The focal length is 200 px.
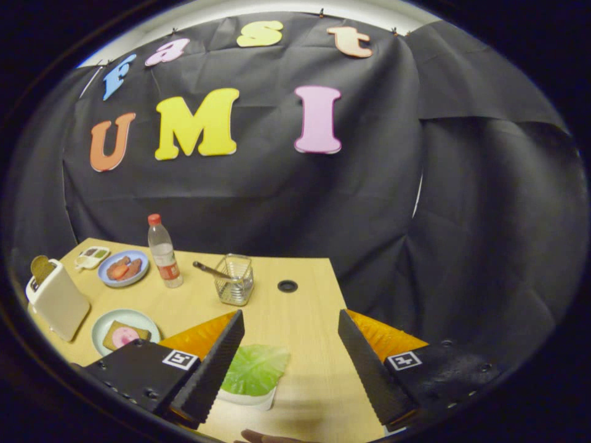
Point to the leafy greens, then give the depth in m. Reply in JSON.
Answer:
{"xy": [255, 368], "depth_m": 0.237}

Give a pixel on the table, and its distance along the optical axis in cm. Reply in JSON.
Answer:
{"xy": [302, 295], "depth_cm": 46.5}

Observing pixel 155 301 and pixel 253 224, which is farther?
pixel 253 224

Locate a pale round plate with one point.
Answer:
(106,323)

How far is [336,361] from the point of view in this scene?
0.270m

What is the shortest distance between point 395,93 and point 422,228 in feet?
2.043

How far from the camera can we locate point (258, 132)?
0.617m

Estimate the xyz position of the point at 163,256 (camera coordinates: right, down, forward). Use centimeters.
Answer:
(-32.7, 9.7, 40.3)

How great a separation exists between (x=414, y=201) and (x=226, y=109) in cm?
81.3

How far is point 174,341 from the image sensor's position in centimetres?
7.6

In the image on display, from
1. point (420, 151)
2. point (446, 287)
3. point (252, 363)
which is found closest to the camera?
point (252, 363)

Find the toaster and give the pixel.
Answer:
(57, 299)

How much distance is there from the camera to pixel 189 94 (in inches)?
20.75

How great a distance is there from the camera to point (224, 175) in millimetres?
668

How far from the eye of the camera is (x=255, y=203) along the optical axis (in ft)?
2.335

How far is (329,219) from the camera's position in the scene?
746mm

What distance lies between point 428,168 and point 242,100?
0.739 metres

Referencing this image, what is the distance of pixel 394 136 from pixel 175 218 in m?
0.933

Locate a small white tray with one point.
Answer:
(256, 399)

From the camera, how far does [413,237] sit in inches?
26.49

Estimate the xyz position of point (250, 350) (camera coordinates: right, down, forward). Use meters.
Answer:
(-0.085, 0.276, 0.286)

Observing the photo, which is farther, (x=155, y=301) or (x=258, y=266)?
(x=258, y=266)
